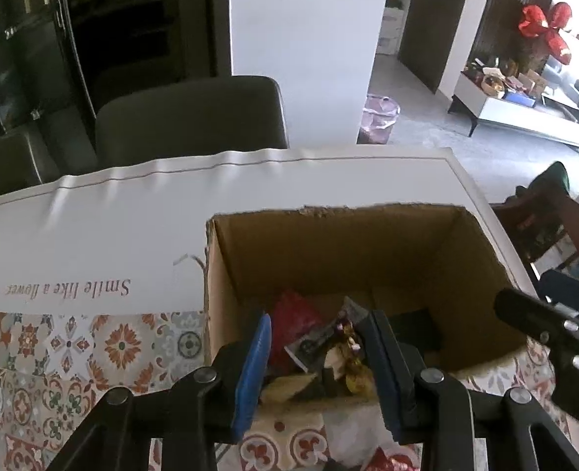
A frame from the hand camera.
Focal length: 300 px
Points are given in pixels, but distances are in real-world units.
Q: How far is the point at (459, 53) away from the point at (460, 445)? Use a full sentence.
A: A straight line from the point at (459, 53) to the point at (460, 445) would be 268.3 centimeters long.
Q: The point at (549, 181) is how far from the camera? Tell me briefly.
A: The point at (549, 181) is at a depth of 44.6 centimeters.
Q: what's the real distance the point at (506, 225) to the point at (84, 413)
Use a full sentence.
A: The point at (506, 225) and the point at (84, 413) sit about 80.8 centimeters from each other.
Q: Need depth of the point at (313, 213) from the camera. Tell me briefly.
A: The scene depth at the point at (313, 213) is 23.8 centimeters.
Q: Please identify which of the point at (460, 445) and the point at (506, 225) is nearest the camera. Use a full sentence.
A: Between the point at (460, 445) and the point at (506, 225), the one closer to the camera is the point at (460, 445).
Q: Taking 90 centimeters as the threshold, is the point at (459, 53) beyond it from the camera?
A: Yes
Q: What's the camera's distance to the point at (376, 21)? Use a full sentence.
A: The z-distance from the camera to the point at (376, 21) is 95.9 centimeters.
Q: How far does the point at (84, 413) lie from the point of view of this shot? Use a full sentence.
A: The distance from the camera to the point at (84, 413) is 25.1 centimeters.
